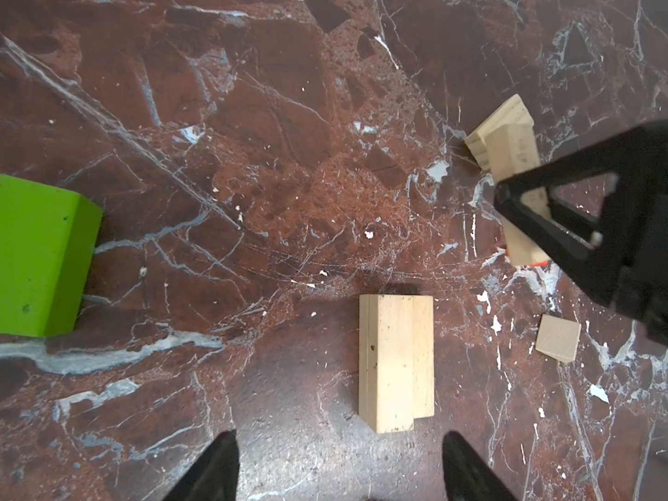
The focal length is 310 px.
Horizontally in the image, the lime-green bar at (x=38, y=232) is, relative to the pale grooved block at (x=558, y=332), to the left.
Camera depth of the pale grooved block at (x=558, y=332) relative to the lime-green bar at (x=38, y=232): farther.
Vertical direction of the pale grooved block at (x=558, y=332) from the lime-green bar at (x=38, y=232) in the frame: down
